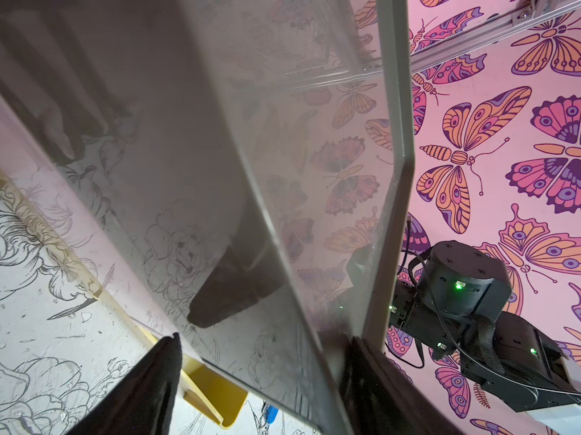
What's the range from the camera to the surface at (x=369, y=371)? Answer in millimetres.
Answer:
about 82 mm
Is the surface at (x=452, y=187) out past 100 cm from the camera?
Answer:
no
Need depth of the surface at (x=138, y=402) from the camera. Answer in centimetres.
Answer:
about 6.1 cm
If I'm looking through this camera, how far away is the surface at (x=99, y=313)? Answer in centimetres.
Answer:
about 18.9 cm
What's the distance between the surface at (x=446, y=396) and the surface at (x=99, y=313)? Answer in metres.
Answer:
about 0.857 m
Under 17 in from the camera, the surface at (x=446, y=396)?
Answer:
no
